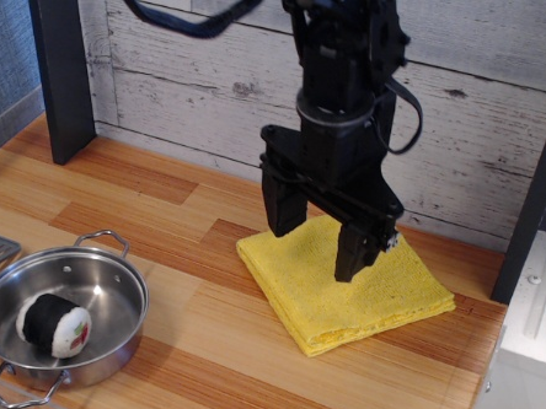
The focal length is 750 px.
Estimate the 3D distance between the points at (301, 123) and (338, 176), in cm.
3.4
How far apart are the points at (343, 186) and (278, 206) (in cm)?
5.8
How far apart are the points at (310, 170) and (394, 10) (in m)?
0.099
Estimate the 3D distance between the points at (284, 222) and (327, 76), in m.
0.125
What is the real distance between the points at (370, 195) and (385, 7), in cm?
10.2
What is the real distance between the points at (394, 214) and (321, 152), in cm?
5.0
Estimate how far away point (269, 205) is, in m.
0.459
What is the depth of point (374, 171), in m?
0.411
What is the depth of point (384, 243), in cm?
40.8
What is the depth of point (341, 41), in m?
0.354
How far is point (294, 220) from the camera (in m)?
0.476
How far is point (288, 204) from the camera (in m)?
0.459
